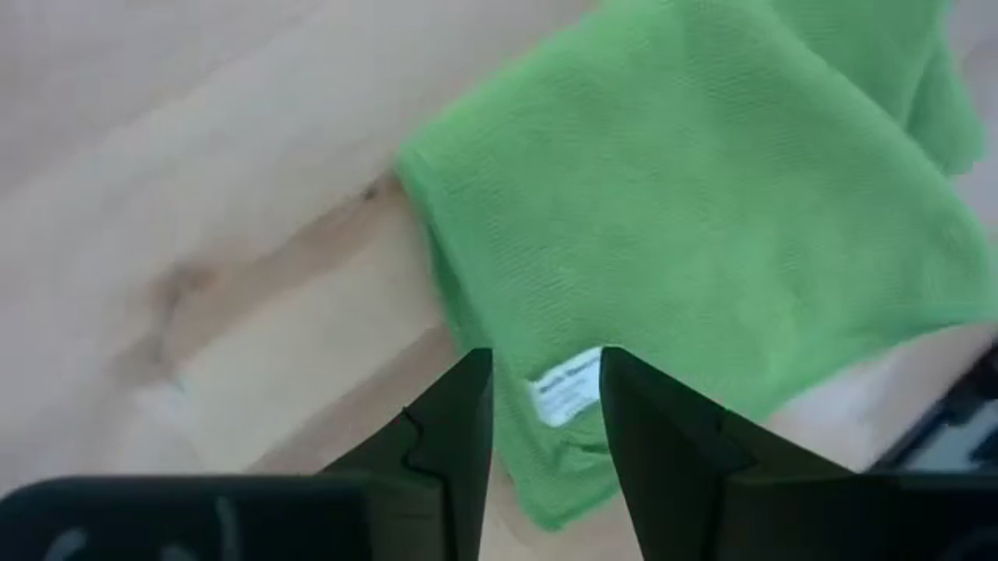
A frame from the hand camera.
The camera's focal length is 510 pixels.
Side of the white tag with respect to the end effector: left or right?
right

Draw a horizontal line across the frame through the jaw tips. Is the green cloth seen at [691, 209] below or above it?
above

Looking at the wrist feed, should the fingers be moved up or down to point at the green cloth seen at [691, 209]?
up

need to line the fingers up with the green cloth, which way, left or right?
right

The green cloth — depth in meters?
0.170 meters

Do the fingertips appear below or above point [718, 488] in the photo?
above

